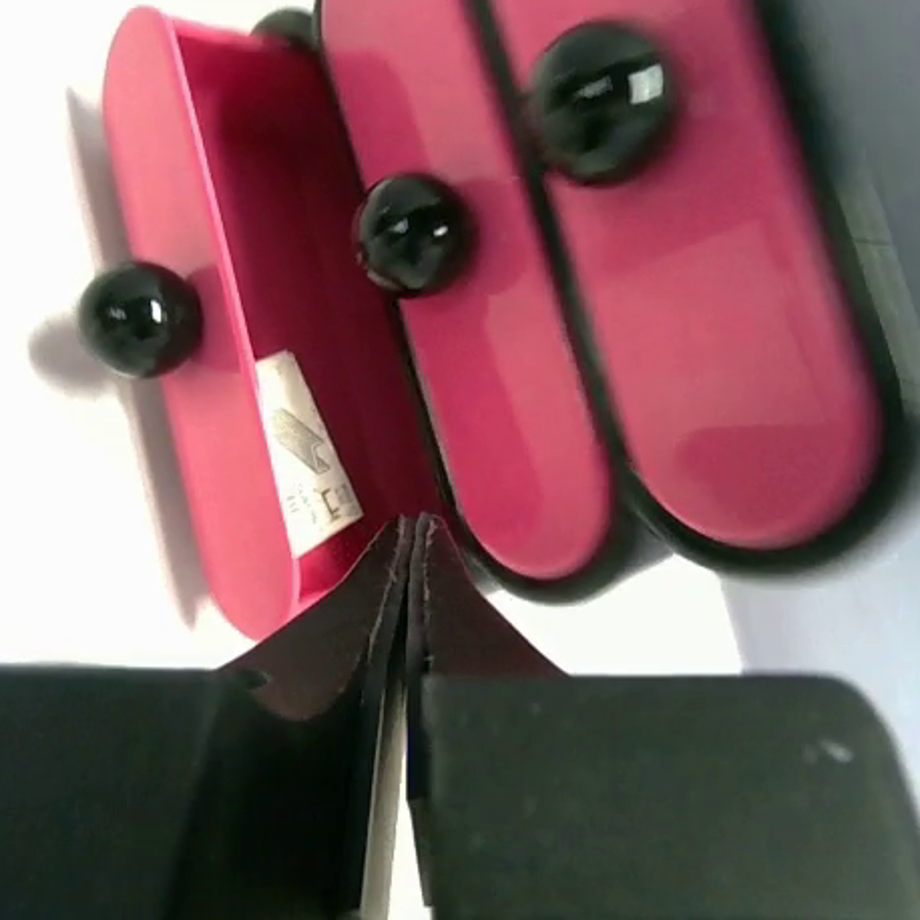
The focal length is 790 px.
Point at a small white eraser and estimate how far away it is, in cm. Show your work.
Position in the image: (306, 469)
Edges: (268, 355), (329, 538)
Apparent size = sqrt((329 - 268)**2 + (538 - 355)**2) = 193 px
Actual size ~ 5.8 cm
Depth = focal length * actual size / apparent size = 790 * 5.8 / 193 = 23.7 cm
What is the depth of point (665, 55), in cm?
14.4
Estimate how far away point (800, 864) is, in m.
0.03
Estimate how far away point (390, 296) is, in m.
0.21
